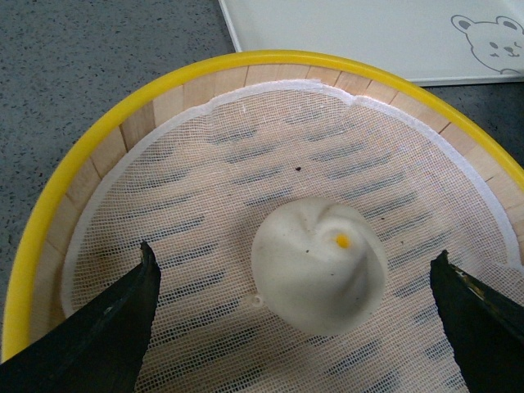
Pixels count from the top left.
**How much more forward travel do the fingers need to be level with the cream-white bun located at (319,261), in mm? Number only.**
13

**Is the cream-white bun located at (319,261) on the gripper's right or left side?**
right

